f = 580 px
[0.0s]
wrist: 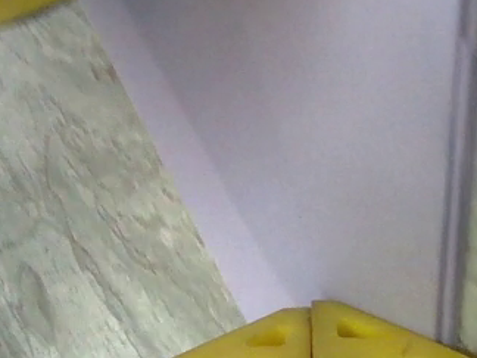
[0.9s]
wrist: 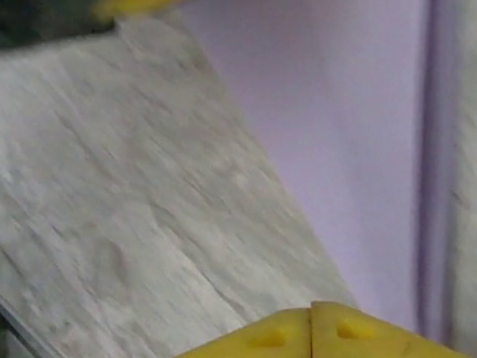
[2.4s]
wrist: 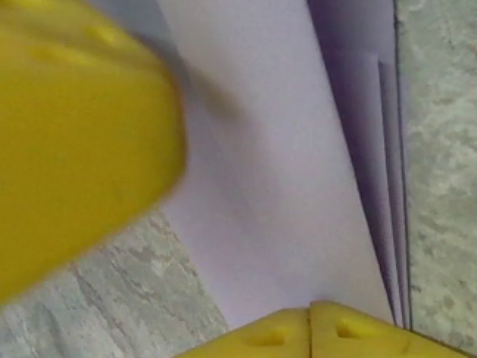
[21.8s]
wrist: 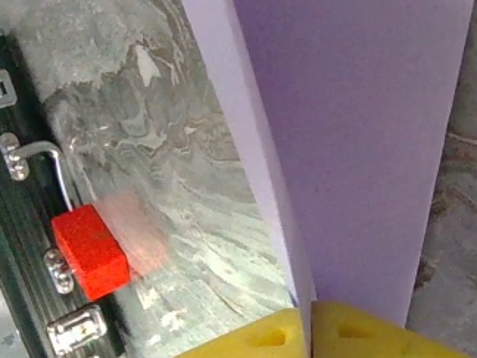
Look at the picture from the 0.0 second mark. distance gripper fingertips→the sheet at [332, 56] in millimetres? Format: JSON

{"estimate_mm": 46}

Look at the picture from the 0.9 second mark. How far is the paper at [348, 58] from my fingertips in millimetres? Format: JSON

{"estimate_mm": 67}

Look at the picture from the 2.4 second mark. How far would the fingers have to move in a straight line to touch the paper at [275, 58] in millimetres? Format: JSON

{"estimate_mm": 45}

